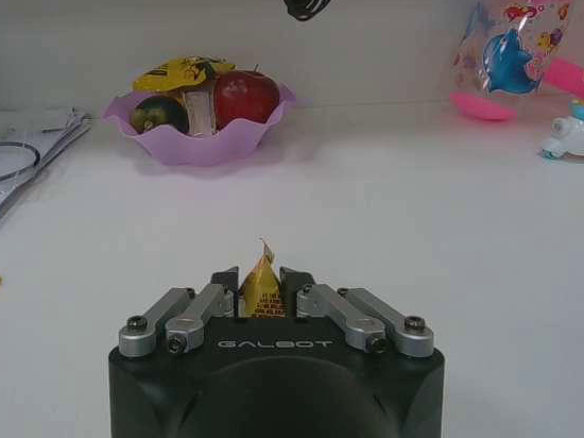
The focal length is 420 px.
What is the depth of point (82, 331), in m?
0.267
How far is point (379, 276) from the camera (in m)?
0.298
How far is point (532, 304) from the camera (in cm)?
26.6
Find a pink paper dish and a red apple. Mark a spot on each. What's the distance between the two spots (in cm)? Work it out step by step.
Pink paper dish: pixel (173, 148), depth ≈ 43.0 cm
Red apple: pixel (246, 95), depth ≈ 46.2 cm
Offset across the image ≈ 9.8 cm
Depth offset = 46.2 − 43.0 = 3.2 cm
Straight-line distance = √(offset across the image² + depth offset²) = √(9.8² + 3.2²) = 10.3 cm
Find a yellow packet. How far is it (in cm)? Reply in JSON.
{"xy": [183, 71], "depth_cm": 48.0}
